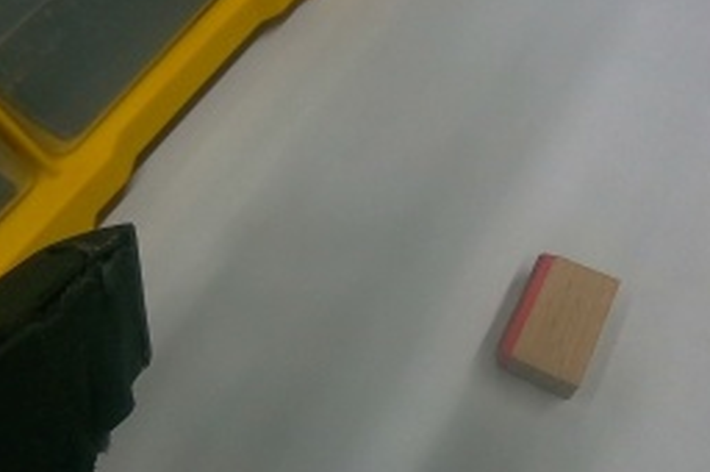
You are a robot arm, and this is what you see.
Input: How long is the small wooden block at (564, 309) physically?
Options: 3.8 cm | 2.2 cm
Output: 3.8 cm
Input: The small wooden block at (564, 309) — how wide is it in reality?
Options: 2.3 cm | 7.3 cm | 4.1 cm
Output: 2.3 cm
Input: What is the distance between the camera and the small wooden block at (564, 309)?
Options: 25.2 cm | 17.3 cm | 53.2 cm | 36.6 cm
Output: 17.3 cm
